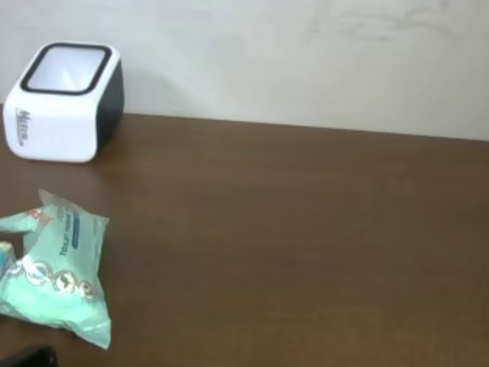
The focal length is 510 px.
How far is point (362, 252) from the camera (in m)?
0.41
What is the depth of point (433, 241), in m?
0.43
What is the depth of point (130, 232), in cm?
41.3
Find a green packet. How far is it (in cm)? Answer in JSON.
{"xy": [47, 291], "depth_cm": 29.7}
